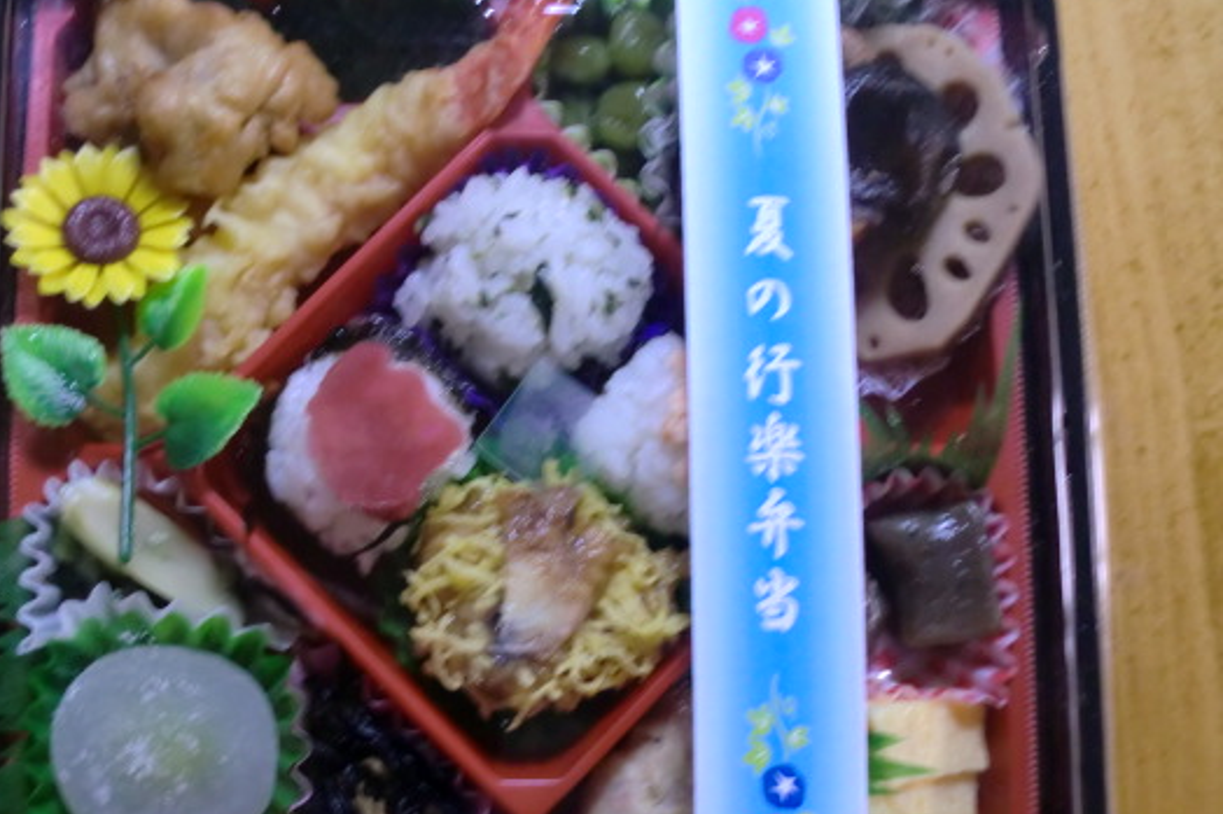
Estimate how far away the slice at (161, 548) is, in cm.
32.4
